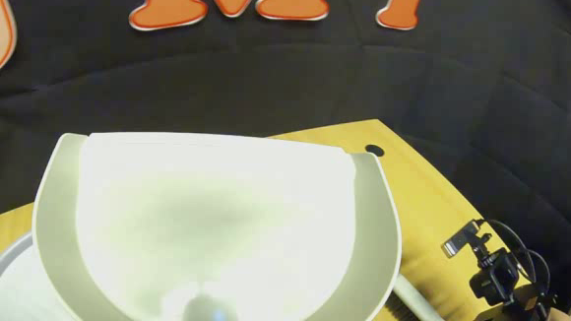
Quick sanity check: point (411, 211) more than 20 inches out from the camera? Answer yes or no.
Yes
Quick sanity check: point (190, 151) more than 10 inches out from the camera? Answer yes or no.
No
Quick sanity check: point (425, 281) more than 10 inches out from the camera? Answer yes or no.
Yes
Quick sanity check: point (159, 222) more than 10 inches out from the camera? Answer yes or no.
No
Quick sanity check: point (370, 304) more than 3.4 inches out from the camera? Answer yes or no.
Yes
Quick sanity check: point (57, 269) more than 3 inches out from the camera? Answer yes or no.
Yes
